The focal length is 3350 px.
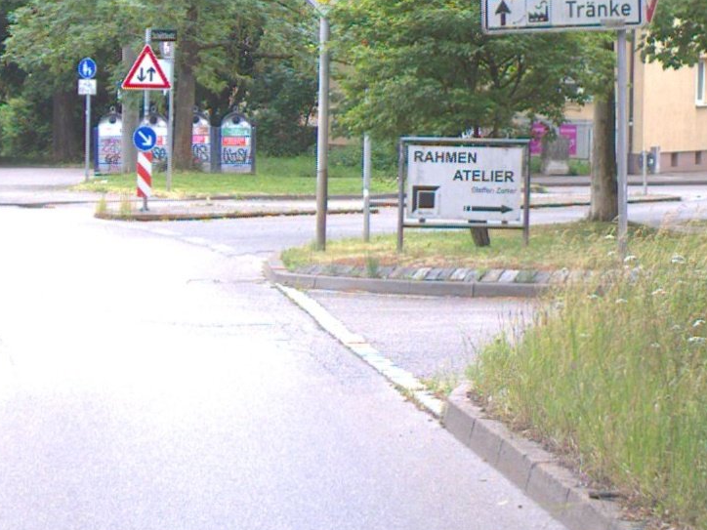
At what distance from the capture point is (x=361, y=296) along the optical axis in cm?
3030

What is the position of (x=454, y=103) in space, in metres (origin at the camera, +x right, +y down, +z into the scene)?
(1.07, -1.69, 35.34)

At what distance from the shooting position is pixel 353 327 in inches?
1029

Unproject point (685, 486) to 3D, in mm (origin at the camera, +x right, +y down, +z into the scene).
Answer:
(1173, 782, 12003)

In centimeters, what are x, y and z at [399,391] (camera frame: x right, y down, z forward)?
(28, 75, 2006)

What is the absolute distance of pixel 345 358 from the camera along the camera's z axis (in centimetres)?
2317

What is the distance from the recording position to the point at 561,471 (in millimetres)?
14093

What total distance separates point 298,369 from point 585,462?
25.1 ft

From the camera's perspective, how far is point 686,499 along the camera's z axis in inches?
473

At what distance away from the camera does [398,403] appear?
63.1 ft

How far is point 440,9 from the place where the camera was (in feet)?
118

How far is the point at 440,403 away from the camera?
1870 cm

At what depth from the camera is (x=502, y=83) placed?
36.1m

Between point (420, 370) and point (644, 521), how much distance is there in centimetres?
883
